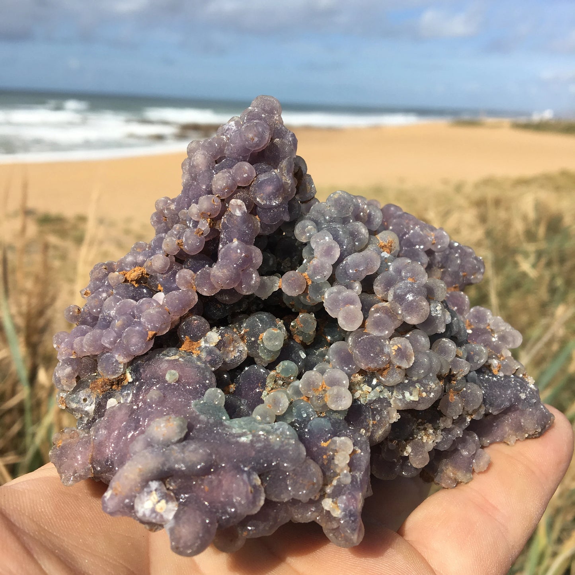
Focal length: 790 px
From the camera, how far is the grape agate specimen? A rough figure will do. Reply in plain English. It's about 177 mm away.
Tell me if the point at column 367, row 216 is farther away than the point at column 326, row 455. yep
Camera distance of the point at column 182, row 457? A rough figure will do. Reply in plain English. The depth is 148 mm.
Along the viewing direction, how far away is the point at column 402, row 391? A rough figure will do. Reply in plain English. Somewhere near 168 mm.
